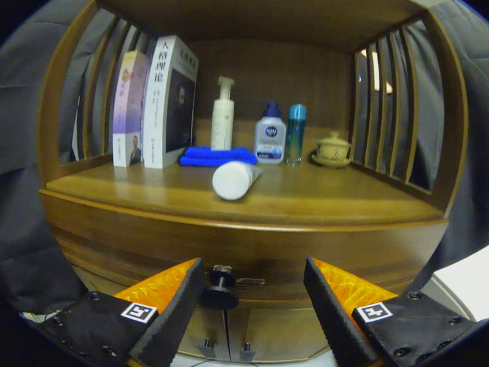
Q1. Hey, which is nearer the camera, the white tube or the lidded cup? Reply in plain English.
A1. The white tube sits closer.

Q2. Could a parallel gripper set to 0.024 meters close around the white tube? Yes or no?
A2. no

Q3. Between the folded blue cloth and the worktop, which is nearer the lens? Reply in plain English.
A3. The worktop, it seems.

